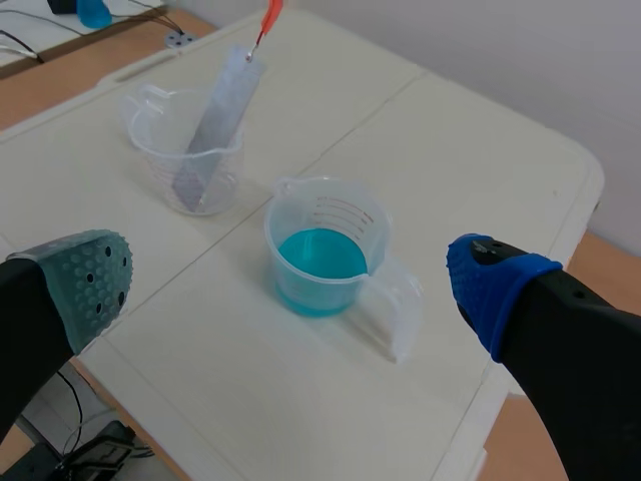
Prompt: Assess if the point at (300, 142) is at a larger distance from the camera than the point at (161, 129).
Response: Yes.

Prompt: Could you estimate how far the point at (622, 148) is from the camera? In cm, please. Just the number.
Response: 60.8

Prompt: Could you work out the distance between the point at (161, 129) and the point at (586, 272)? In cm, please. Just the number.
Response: 72.0

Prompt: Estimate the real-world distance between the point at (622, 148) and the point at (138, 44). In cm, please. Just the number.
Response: 99.8

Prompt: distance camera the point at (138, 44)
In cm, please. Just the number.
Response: 90.0

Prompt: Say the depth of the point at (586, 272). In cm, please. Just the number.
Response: 69.3

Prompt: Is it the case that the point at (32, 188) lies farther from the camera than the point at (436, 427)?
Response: Yes.

